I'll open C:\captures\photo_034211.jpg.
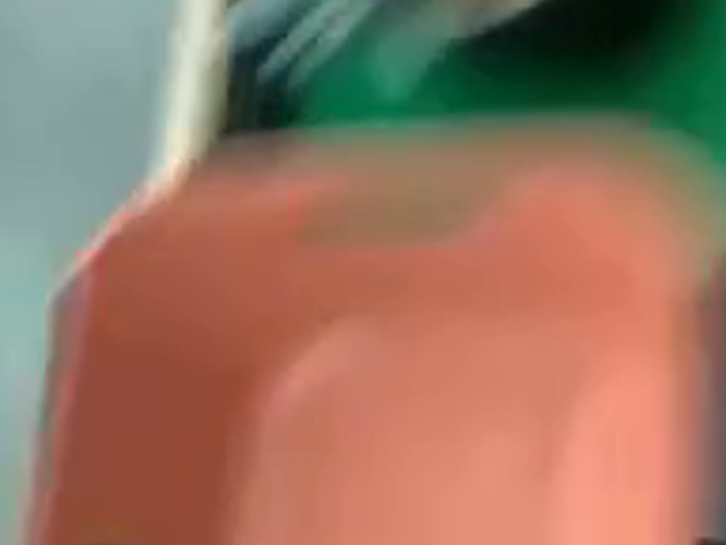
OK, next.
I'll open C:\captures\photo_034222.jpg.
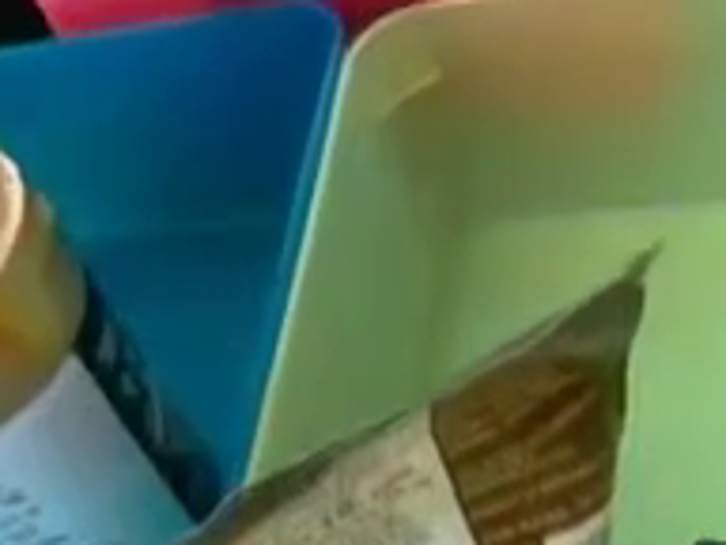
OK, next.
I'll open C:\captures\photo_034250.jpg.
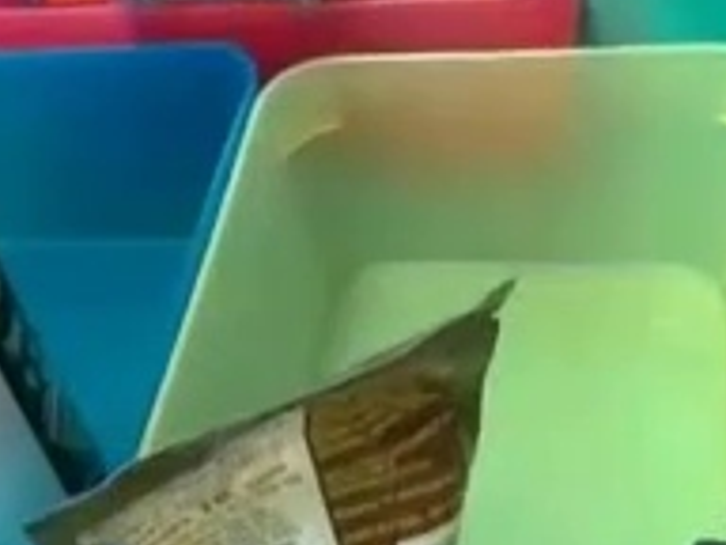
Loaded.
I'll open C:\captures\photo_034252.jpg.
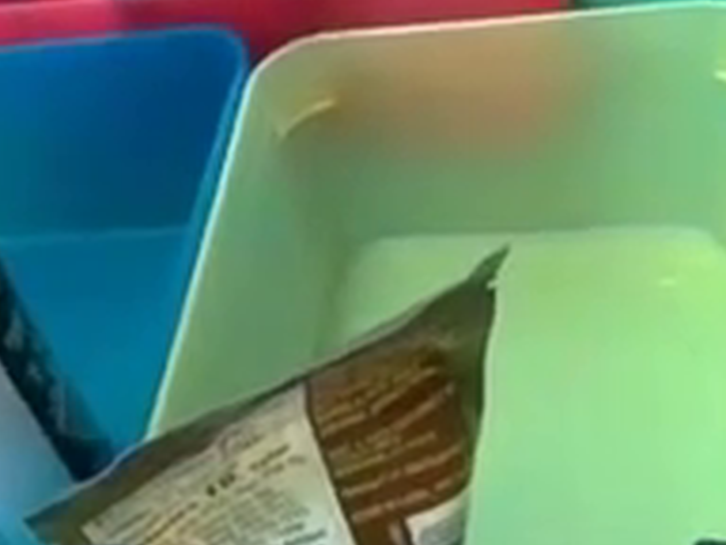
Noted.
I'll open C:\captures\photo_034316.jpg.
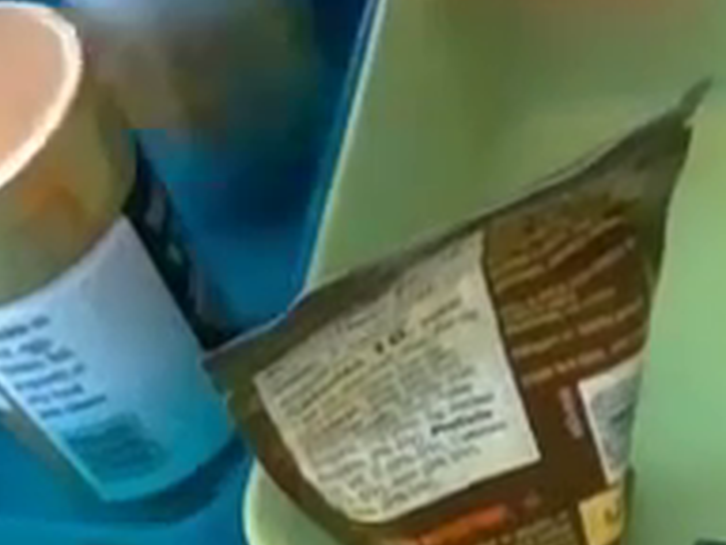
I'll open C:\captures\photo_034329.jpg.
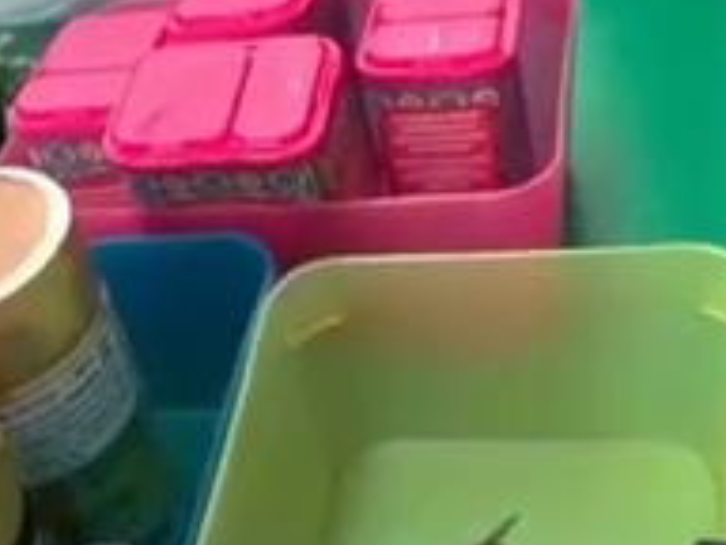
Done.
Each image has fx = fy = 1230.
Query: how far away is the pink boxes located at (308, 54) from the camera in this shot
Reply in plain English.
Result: The depth is 0.378 metres.
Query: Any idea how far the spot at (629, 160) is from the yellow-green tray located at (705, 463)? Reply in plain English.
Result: That's roughly 0.161 metres.
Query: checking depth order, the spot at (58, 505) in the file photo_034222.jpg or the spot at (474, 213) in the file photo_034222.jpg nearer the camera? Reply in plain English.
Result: The spot at (58, 505) in the file photo_034222.jpg.
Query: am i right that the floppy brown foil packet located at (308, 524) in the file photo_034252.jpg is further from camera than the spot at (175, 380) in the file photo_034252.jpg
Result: No
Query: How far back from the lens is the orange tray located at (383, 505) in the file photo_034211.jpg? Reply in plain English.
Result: I'd say 0.307 metres.
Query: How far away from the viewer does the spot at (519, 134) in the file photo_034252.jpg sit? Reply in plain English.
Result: Maybe 0.346 metres.
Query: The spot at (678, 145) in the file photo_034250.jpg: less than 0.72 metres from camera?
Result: Yes
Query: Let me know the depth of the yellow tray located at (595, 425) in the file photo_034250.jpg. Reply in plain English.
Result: That's 0.324 metres.
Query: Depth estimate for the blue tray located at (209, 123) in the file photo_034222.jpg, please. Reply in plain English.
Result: About 0.354 metres from the camera.
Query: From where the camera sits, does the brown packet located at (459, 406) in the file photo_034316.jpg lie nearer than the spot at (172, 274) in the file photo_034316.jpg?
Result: Yes
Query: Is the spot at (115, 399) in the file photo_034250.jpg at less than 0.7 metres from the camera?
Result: Yes
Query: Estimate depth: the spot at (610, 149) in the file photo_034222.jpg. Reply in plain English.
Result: 0.331 metres or so.
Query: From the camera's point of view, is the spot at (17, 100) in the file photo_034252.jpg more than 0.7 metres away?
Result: No
